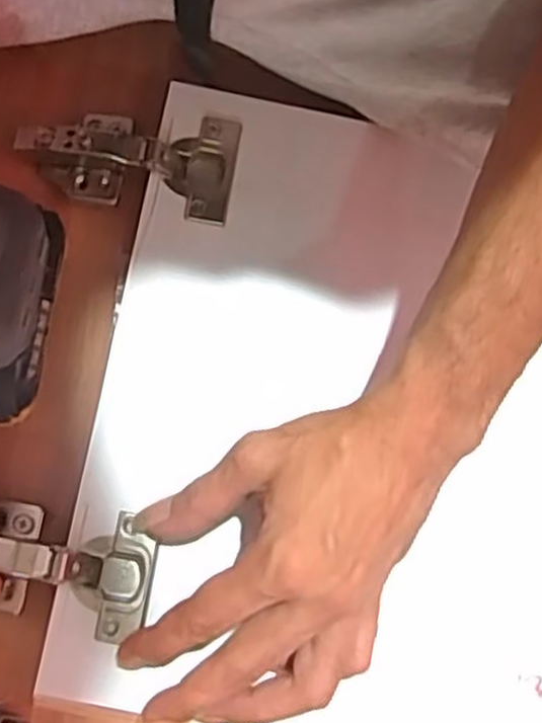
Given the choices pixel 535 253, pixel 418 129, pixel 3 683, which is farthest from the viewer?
pixel 418 129

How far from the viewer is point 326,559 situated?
34.6cm

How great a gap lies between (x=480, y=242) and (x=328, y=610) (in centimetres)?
17.0

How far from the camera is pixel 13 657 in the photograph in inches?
15.44

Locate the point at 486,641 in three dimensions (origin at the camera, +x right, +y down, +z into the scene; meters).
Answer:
(0.109, 0.143, 0.421)

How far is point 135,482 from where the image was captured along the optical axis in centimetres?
40.7

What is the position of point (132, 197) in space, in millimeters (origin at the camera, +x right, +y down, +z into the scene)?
(-77, -91, 444)

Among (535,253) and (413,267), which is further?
(413,267)

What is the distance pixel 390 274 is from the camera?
1.459ft

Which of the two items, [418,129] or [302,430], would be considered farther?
[418,129]

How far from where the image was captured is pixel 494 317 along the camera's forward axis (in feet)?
1.142

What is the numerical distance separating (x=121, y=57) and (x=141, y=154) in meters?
0.082

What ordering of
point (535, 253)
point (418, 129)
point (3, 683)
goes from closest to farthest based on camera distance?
point (535, 253) → point (3, 683) → point (418, 129)

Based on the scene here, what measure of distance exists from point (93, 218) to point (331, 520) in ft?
0.715

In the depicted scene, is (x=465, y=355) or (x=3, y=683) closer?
(x=465, y=355)

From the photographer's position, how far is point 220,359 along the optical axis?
434 mm

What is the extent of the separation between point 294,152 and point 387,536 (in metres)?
0.221

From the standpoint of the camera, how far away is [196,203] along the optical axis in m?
0.441

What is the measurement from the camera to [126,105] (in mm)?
475

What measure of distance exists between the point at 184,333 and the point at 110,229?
74 millimetres

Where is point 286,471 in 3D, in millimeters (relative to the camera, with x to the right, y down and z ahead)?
(6, 48, 359)

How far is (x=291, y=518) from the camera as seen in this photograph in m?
0.349
